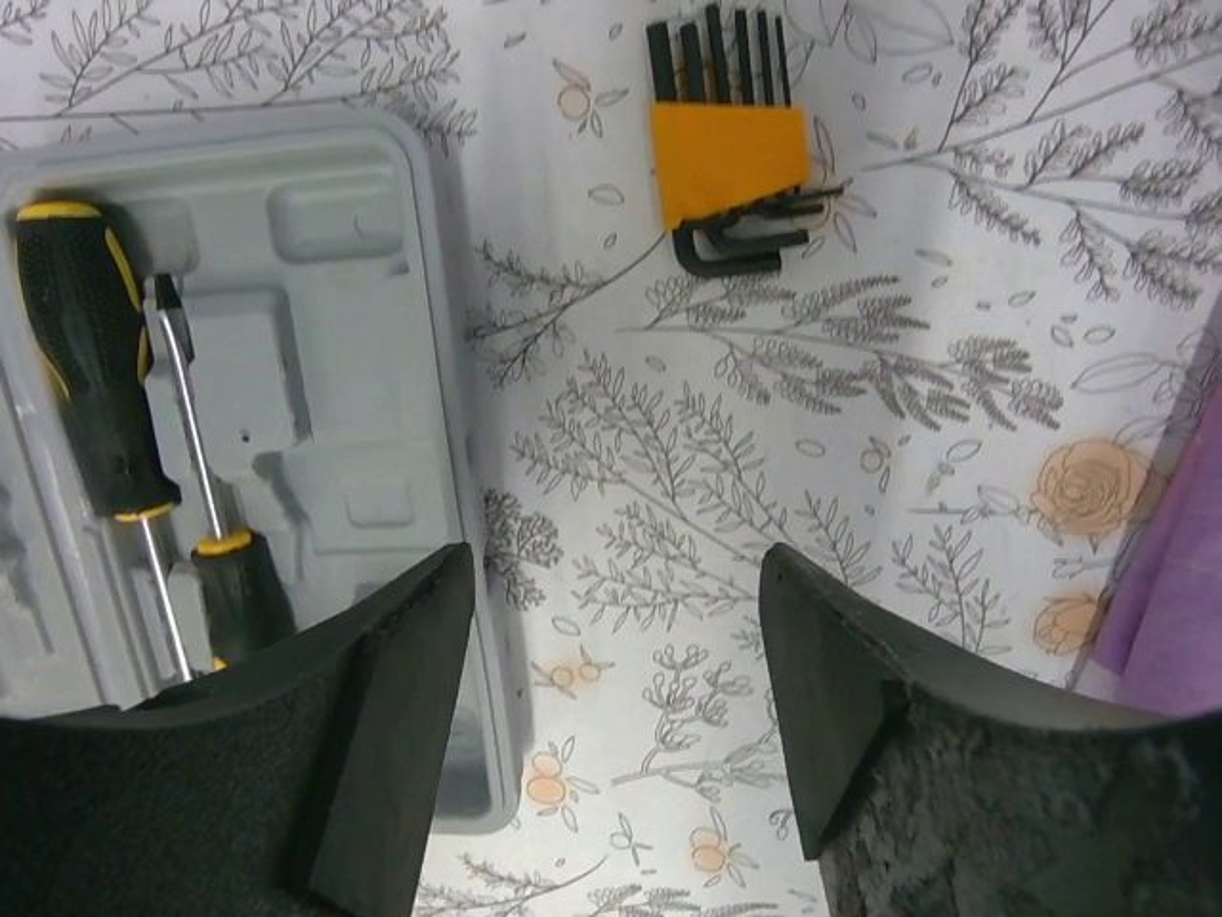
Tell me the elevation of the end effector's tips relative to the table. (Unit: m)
I'd estimate 0.063 meters.
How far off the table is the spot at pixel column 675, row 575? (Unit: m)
It's 0.000 meters up.
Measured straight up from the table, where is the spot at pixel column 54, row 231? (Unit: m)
It's 0.026 meters up.
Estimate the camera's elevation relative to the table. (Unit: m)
It's 0.199 meters up.
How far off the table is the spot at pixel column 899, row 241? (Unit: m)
It's 0.000 meters up.
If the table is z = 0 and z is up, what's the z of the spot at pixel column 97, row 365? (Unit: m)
It's 0.025 meters up.
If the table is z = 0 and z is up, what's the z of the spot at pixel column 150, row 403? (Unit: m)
It's 0.019 meters up.
